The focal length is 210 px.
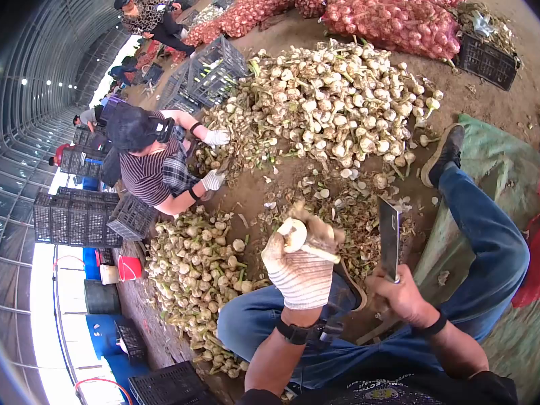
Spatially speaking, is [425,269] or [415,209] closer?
[425,269]

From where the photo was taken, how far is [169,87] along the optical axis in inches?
55.88

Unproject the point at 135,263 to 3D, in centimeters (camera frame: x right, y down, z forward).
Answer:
(-117.8, 51.6, 148.0)

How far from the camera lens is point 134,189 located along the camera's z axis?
2.594 ft

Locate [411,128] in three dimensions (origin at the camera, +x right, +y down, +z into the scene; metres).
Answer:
(0.531, -0.287, 0.620)

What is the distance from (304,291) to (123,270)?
1640 mm

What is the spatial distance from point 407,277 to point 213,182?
2.868 feet

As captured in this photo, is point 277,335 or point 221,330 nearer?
point 277,335

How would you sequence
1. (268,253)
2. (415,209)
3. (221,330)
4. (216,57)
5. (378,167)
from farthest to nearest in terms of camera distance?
(216,57), (378,167), (415,209), (221,330), (268,253)

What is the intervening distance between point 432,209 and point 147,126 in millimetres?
1077

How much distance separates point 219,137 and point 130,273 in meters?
1.249

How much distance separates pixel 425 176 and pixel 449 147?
14.3cm

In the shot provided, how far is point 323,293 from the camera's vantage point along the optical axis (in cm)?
27.7

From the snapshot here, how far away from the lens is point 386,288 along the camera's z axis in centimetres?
24.8

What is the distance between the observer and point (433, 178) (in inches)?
20.65

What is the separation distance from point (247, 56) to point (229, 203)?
1146 millimetres

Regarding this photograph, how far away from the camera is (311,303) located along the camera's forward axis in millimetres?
267

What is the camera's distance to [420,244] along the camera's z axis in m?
0.560

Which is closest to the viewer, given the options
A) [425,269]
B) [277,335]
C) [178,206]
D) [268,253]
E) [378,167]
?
[268,253]

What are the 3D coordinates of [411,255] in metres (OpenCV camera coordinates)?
(0.480, 0.180, 0.572)

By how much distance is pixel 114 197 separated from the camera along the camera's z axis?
2022mm

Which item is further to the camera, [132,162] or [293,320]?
[132,162]

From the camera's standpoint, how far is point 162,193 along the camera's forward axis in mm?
885
